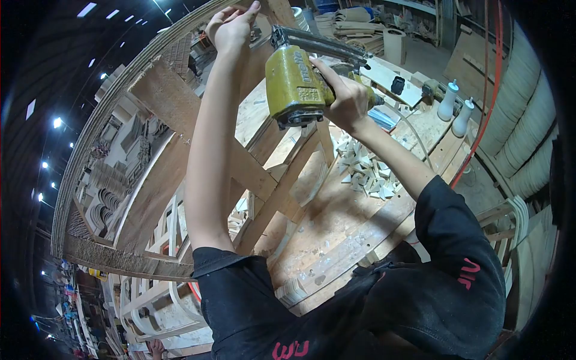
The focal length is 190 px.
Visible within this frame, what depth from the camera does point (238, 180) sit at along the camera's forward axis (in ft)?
1.035

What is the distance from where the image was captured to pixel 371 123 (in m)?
0.262

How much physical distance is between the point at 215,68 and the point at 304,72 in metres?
0.105

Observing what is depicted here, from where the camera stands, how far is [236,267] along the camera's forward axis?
20.5 cm

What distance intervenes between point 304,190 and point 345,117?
1.483 ft

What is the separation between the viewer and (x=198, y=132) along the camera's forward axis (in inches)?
7.37

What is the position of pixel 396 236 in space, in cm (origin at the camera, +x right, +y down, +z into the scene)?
(37.8, 17.9, 50.6)

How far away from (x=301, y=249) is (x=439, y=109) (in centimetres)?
78.4

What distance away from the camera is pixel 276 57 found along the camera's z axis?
0.194 m

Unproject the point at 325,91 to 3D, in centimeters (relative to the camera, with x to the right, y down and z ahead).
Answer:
(6.0, -12.7, 23.2)

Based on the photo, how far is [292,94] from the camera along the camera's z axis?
0.626 feet

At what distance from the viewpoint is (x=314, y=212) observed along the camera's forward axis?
64.1 centimetres

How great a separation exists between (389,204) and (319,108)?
0.452 metres

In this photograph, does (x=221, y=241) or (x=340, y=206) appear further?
(x=340, y=206)

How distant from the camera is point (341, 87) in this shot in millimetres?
219

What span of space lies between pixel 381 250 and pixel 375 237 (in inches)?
2.51

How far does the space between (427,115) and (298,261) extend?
0.771 m

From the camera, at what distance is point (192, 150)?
19.2cm

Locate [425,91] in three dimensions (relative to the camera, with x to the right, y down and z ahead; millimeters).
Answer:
(636, -401, 563)
